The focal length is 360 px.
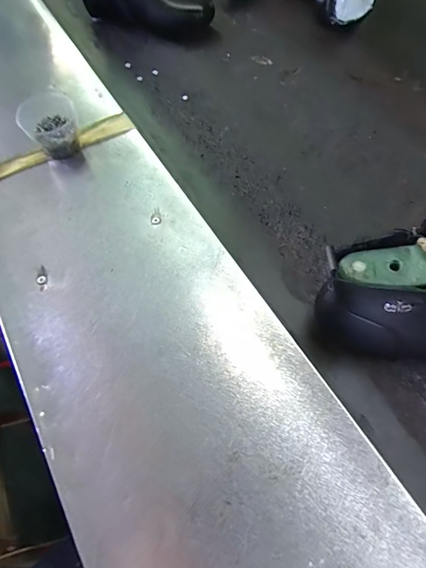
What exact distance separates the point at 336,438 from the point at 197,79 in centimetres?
53.8

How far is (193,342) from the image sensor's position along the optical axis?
1.070ft

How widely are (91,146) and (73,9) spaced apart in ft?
1.316

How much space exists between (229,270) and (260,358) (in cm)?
9.4

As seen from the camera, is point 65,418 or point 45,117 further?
point 45,117

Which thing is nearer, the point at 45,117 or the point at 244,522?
the point at 244,522

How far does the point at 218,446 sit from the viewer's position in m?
0.286

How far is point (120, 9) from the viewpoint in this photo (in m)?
0.617

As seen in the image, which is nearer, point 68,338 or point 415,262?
point 415,262

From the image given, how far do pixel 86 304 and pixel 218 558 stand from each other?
0.235m

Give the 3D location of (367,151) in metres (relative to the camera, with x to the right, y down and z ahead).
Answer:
(0.203, -0.174, 0.473)

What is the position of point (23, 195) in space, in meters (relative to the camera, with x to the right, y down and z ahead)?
(-0.222, -0.104, 0.423)

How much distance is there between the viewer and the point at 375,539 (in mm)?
253

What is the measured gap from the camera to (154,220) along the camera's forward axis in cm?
39.3

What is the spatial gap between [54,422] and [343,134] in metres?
0.482

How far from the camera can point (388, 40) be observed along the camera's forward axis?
58.4 cm

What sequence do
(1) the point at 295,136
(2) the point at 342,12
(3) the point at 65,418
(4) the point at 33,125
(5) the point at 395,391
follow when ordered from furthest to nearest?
1. (2) the point at 342,12
2. (1) the point at 295,136
3. (4) the point at 33,125
4. (5) the point at 395,391
5. (3) the point at 65,418

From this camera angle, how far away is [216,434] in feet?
0.952

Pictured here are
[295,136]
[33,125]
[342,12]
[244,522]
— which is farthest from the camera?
[342,12]

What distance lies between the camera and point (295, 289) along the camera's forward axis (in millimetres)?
389

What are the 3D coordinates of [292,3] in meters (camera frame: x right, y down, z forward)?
(0.144, -0.507, 0.650)

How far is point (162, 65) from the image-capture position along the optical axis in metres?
0.592

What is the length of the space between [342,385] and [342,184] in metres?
0.245
